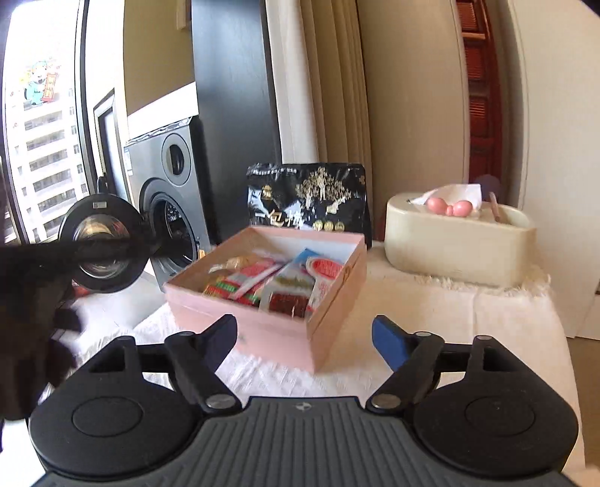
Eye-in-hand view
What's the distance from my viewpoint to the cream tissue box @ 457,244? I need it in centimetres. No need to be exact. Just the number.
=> 34
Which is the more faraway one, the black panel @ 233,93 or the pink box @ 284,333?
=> black panel
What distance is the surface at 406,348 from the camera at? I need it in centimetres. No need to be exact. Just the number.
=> 9
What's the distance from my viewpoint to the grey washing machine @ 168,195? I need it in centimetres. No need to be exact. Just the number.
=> 97
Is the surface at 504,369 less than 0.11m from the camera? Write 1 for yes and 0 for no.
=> 1
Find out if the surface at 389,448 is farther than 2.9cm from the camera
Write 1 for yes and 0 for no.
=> 1
